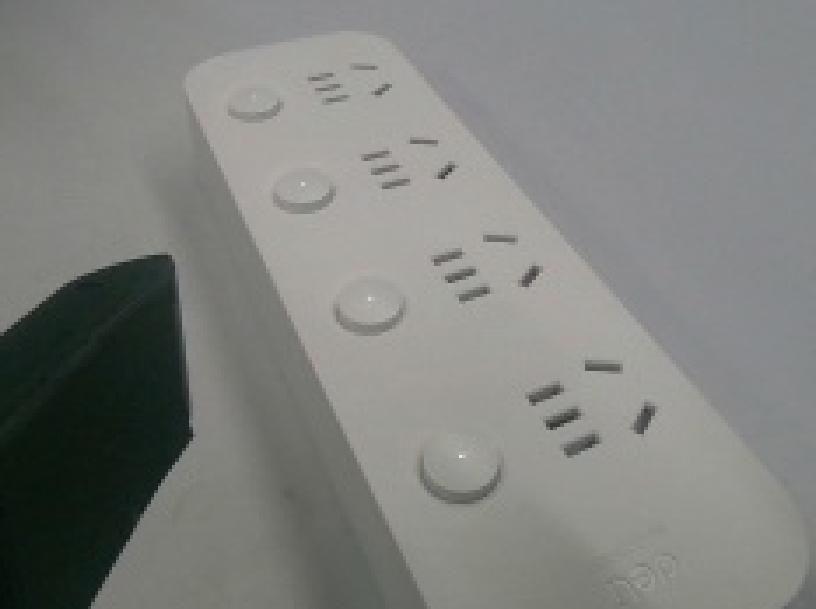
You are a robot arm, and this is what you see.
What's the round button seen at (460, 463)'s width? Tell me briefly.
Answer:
My estimate is 1.4 cm.
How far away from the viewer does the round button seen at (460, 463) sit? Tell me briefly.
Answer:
13.6 cm, roughly.
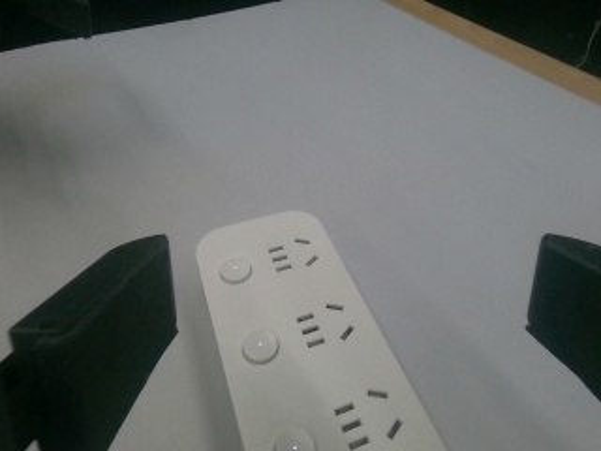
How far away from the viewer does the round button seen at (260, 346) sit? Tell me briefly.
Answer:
16.9 cm, roughly.
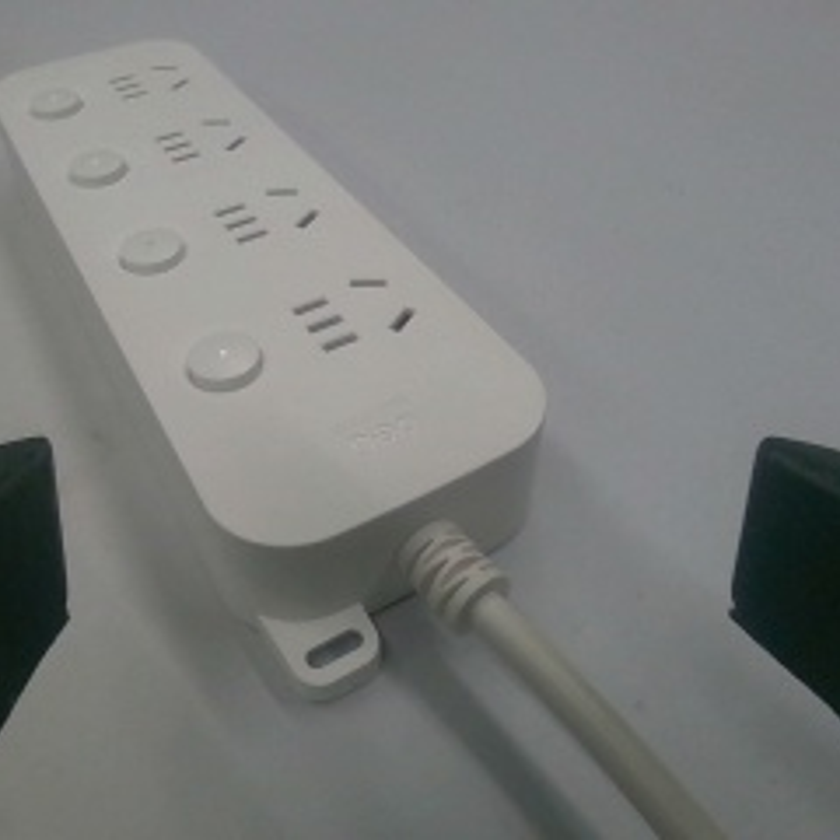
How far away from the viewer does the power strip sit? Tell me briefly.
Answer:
14.1 cm, roughly.
